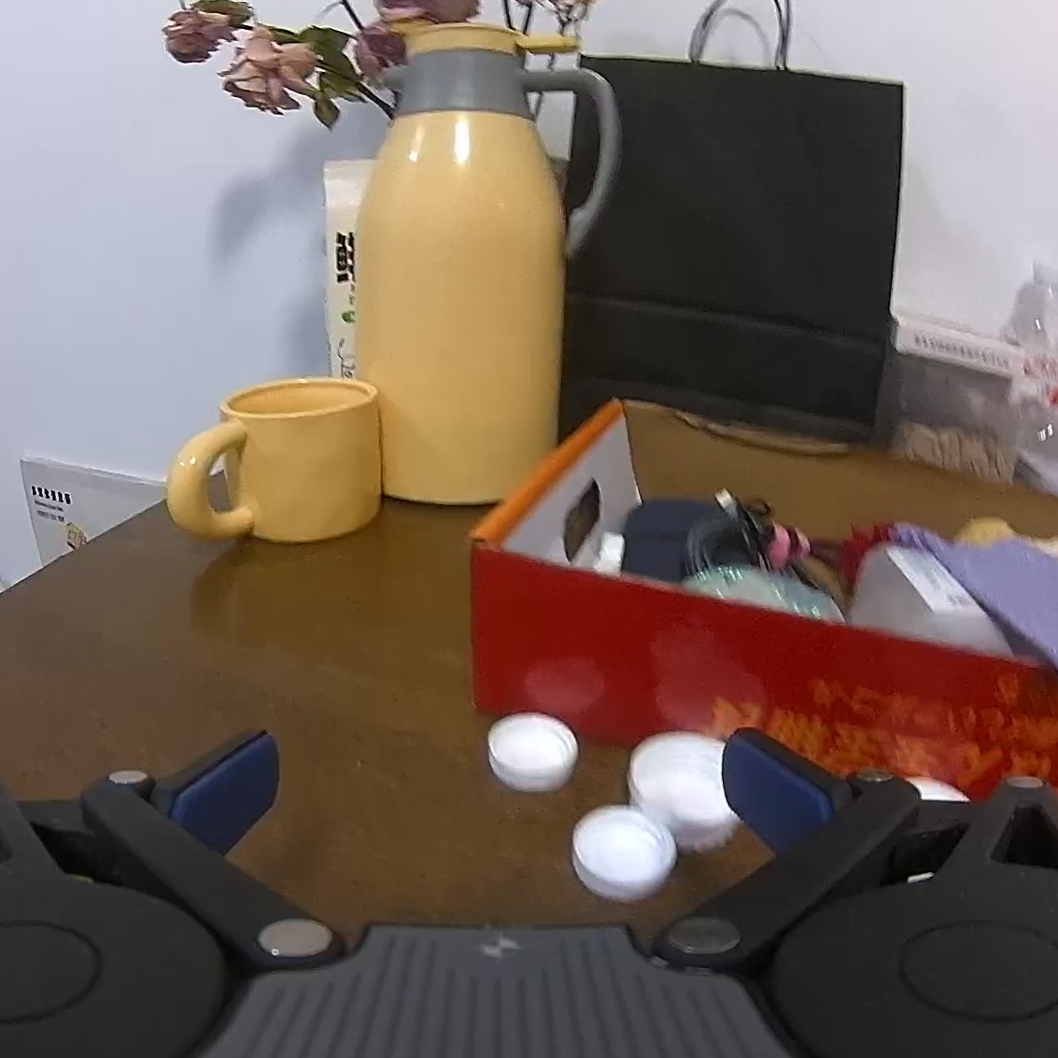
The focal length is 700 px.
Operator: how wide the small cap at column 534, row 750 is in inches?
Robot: ~1.2 inches
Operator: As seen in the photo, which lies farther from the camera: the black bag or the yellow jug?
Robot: The black bag
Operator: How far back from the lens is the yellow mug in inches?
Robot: ~14.3 inches
